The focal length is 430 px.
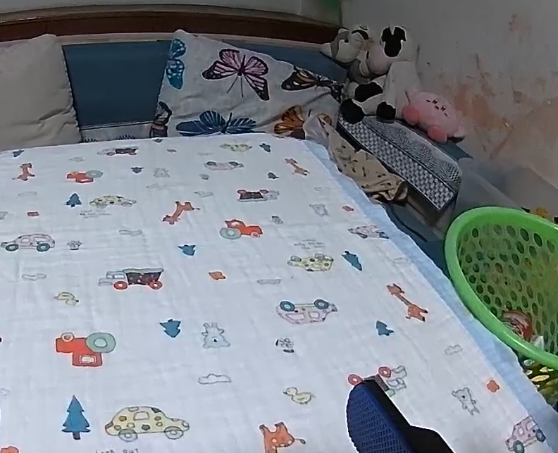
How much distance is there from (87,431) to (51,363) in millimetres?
65

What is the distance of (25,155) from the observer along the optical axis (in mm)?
535

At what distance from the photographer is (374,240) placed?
49.0cm

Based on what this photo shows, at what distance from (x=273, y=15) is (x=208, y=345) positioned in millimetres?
1832

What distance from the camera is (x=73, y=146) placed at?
0.576 metres

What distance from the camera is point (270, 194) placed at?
1.772 ft

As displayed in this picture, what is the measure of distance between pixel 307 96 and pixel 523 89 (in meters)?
0.694

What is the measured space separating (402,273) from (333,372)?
16.7 centimetres

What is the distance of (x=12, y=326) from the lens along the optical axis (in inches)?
11.05

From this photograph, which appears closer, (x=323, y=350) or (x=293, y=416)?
(x=293, y=416)

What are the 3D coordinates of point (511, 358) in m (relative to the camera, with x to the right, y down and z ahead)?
(0.229, 0.114, 0.357)

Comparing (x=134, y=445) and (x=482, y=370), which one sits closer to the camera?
(x=134, y=445)

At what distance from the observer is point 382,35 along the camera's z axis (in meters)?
1.389

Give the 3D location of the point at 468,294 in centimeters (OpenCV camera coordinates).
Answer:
(19.7, 6.3, 40.9)

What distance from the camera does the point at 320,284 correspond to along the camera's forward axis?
15.82 inches

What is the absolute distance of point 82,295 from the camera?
1.076 feet

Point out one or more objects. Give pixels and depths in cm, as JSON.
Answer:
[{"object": "printed white blanket", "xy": [101, 219], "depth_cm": 42.6}]

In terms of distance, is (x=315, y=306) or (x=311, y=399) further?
(x=315, y=306)
